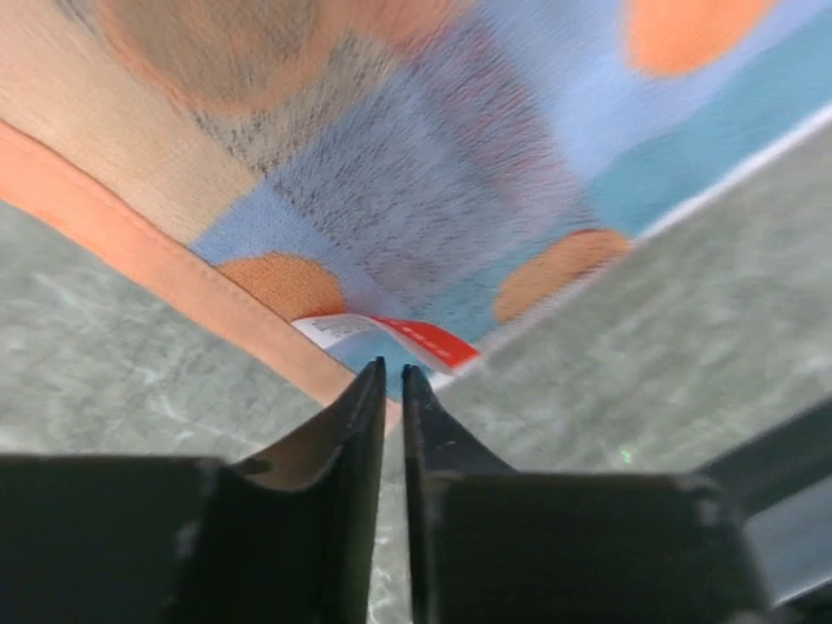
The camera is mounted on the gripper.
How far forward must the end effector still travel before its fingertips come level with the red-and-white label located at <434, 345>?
1.8 cm
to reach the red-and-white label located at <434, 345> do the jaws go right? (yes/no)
Yes
